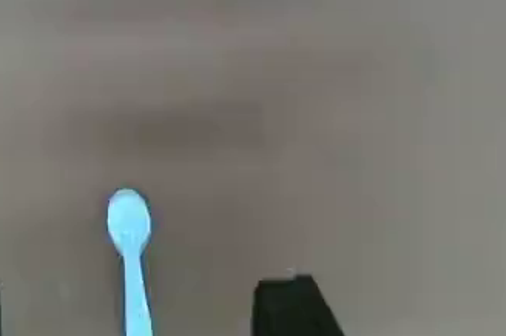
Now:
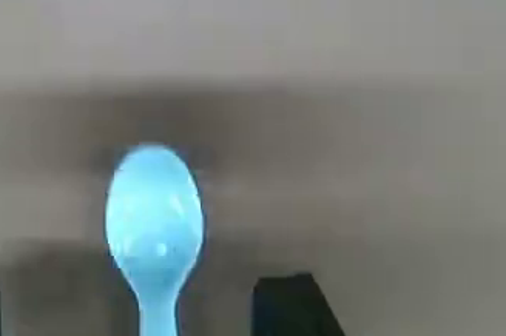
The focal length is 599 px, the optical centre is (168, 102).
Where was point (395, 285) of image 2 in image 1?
[242, 245]
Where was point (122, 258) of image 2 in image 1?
[116, 238]
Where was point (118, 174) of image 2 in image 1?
[113, 202]
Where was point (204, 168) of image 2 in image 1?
[152, 198]
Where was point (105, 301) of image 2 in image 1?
[110, 255]
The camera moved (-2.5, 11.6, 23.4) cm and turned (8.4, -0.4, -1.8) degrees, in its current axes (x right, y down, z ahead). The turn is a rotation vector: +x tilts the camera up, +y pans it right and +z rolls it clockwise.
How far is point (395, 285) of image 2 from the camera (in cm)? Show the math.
Same point in image 1: (242, 245)
Lens distortion: small
Without the rotation = (242, 245) rotated by (-8.4, 0.4, 1.8) degrees = (244, 345)
Disparity in x = 244 − 395 = -151 px
Pixels from centre = 244 − 168 = 76 px
Depth = (focal length × move right − pixels from centre × move ahead) ÷ disparity = (599 × (-2.5) − 76 × 23.4) ÷ (-151) = (-1497.5 − 1778.4) ÷ (-151) = -3275.9 ÷ (-151) = 21.7 cm
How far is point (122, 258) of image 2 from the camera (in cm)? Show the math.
Same point in image 1: (116, 238)
Lens distortion: small
Without the rotation = (116, 238) rotated by (-8.4, 0.4, 1.8) degrees = (112, 332)
Disparity in y = 332 − 258 = 74 px
Pixels from centre = 332 − 102 = 230 px
Depth = (focal length × move down − pixels from centre × move ahead) ÷ disparity = (599 × 11.6 − 230 × 23.4) ÷ 74 = (6948.4 − 5382) ÷ 74 = 1566.4 ÷ 74 = 21.2 cm
